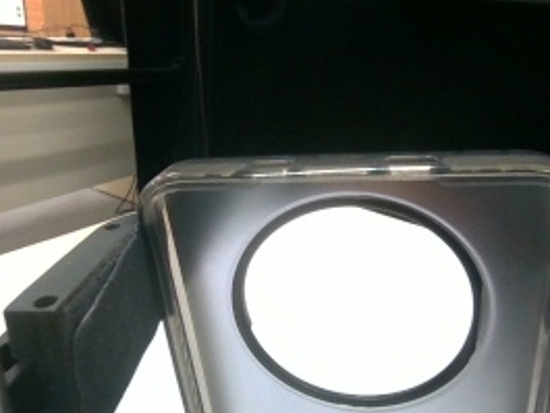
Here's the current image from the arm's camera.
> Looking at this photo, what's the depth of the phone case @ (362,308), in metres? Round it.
The depth is 0.09 m.
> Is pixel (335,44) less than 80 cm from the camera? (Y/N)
N.
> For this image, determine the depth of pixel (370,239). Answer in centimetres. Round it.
Its depth is about 8 cm.
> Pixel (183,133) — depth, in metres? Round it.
Somewhere near 1.55 m.
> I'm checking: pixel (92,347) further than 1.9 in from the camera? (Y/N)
Y.
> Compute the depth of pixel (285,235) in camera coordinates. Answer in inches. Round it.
3 in from the camera.
